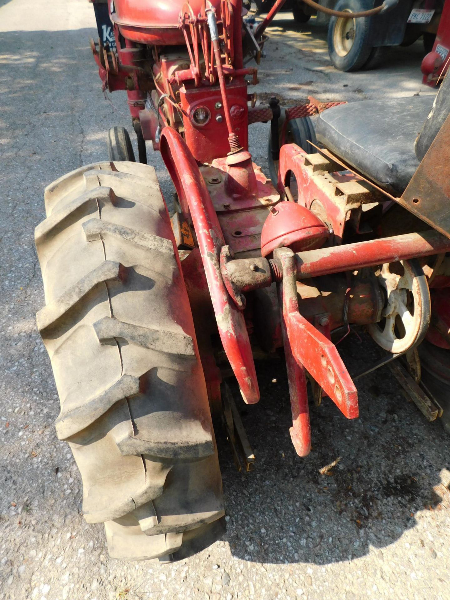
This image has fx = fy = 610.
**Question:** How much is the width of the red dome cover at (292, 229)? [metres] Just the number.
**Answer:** 0.17

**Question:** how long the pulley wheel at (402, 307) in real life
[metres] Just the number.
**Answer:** 0.26

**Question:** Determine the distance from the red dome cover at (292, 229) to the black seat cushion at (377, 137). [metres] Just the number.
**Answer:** 0.33

